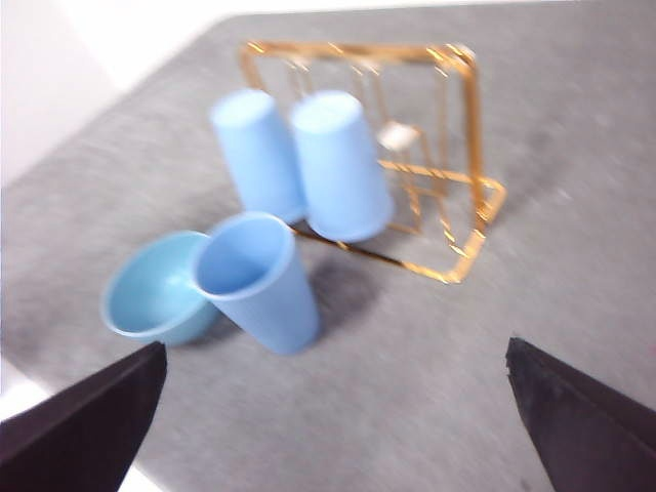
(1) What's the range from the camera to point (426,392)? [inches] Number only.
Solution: 13.7
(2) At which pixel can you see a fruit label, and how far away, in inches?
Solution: no fruit label visible
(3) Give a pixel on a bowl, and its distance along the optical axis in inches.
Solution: (155,286), 18.8 inches
